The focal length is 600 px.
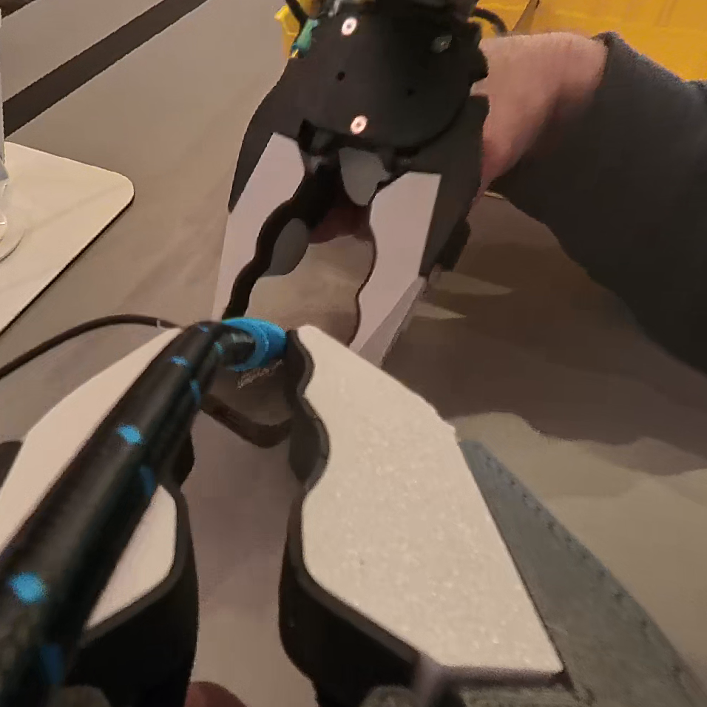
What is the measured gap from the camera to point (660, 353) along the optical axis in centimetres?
39.1

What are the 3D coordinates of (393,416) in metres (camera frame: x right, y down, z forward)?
(0.005, 0.011, 0.101)

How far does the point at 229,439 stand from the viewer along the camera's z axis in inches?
12.40

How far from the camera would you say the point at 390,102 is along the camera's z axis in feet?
0.83

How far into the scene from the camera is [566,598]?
7.4 centimetres

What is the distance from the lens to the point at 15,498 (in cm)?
7.4

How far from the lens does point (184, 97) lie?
21.27 inches

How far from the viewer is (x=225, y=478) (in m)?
0.30

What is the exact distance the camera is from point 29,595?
62 millimetres

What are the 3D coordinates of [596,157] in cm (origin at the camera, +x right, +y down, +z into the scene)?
(11.3, -9.5, 32.6)

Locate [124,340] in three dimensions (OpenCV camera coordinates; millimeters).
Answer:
(-145, -8, 352)

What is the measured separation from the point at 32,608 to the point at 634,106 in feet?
1.10

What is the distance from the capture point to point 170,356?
106 mm
